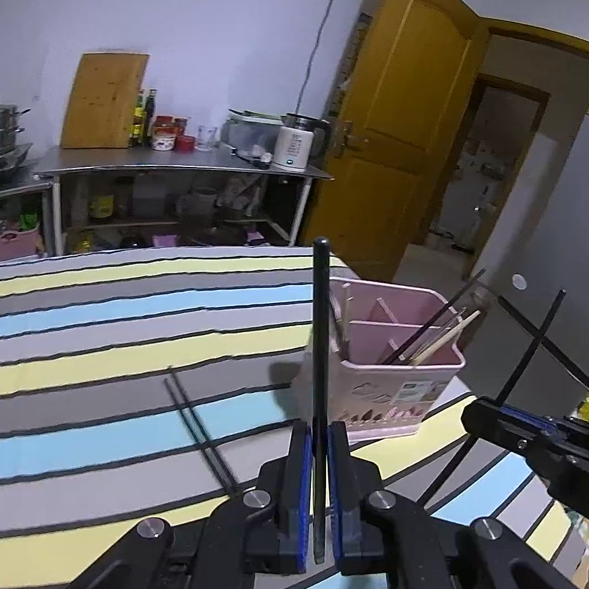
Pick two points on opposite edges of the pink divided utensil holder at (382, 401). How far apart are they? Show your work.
Physical size ≈ 17.0 cm
Edges: (395, 435), (398, 285)
Apparent size = sqrt((398 - 395)^2 + (435 - 285)^2) = 150 px
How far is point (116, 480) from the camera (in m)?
0.246
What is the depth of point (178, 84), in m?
1.103
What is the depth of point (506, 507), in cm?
33.6
